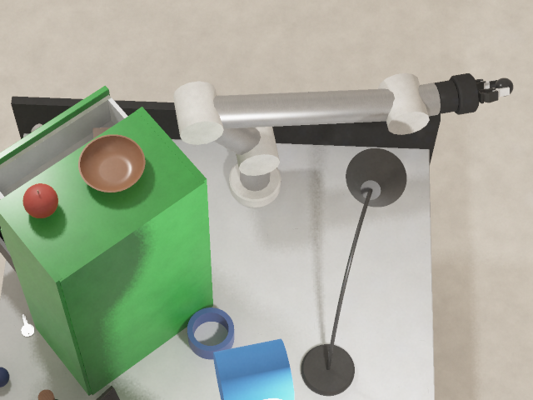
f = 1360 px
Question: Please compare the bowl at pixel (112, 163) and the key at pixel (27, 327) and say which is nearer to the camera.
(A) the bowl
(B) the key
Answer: (A)

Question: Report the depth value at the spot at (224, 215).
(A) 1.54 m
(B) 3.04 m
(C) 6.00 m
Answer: (B)

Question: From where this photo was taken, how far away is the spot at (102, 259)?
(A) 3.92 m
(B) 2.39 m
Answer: (B)

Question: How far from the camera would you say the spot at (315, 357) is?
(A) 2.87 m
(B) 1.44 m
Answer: (A)

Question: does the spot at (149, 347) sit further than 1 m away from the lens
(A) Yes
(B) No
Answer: (A)

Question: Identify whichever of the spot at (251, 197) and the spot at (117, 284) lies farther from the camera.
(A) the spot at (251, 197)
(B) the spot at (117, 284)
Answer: (A)

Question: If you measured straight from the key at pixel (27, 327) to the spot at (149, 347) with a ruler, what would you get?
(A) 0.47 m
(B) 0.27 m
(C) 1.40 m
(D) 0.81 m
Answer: (B)

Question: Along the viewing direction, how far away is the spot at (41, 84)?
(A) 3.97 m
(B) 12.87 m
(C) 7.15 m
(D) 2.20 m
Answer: (A)

